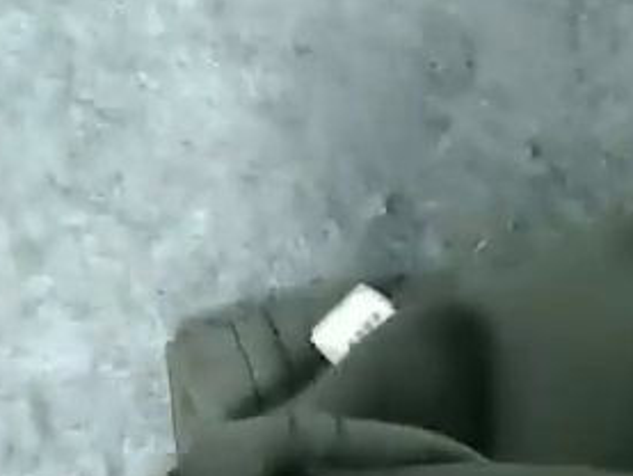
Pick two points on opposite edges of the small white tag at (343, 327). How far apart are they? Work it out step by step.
Actual span ≈ 1.7 cm
Edges: (318, 351), (382, 293)
Apparent span = √((382 − 318)² + (351 − 293)²) = 86 px
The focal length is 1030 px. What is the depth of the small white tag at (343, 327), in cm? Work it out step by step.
Distance = focal length × actual span ÷ apparent span = 1030 × 1.7 ÷ 86 = 20.4 cm
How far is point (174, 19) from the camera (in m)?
0.196
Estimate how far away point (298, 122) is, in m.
0.199
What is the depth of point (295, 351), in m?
0.194
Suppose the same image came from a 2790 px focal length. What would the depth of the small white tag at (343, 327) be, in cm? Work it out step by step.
Distance = focal length × actual span ÷ apparent span = 2790 × 1.7 ÷ 86 = 55.2 cm
